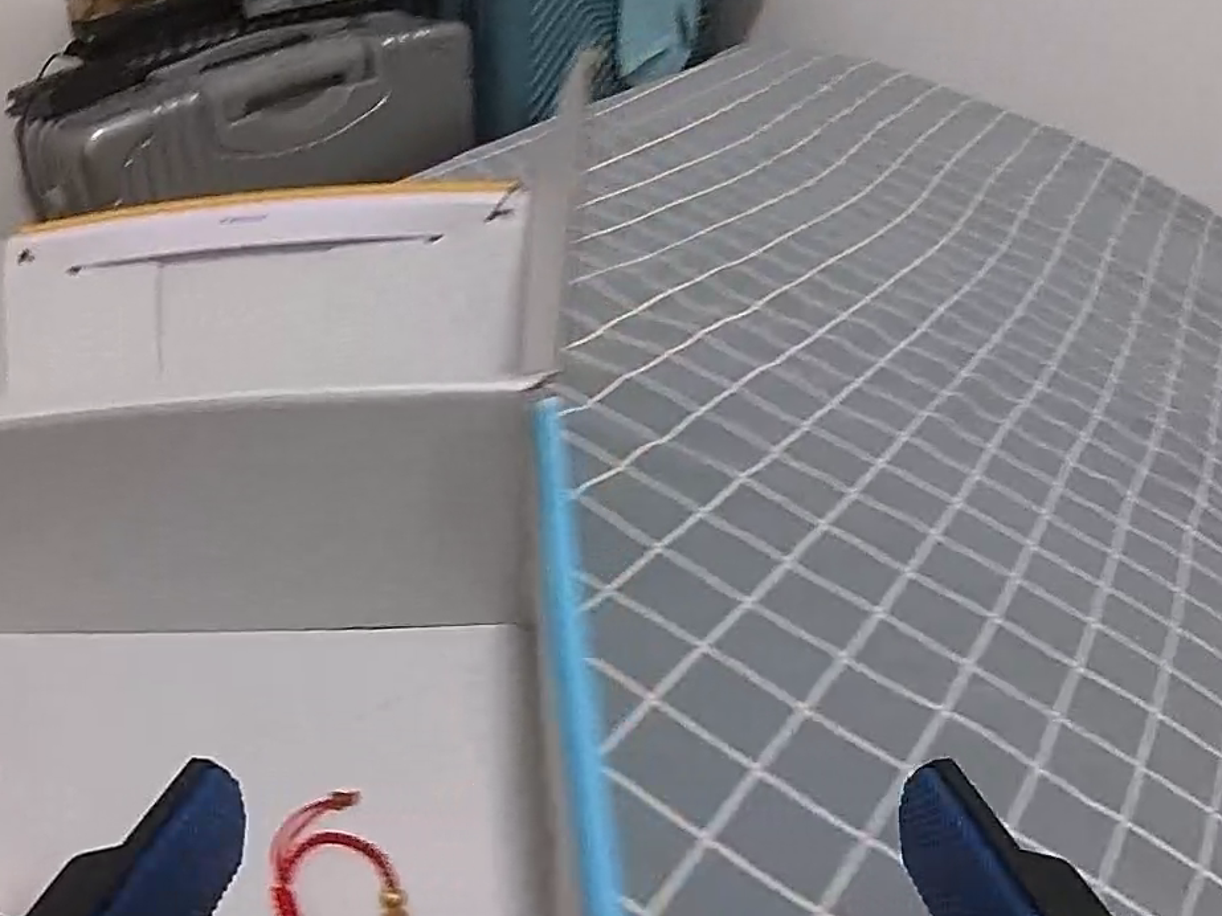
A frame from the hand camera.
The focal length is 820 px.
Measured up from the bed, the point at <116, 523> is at 3 inches.
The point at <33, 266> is 3 inches above the bed.
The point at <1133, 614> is 0 inches above the bed.
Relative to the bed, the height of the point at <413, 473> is 4 inches.
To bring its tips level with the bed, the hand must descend 6 inches.
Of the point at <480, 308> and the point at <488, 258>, the point at <488, 258> is higher.
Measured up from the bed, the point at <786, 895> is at 0 inches.
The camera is 11 inches above the bed.
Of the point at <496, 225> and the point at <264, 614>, the point at <264, 614> is lower.
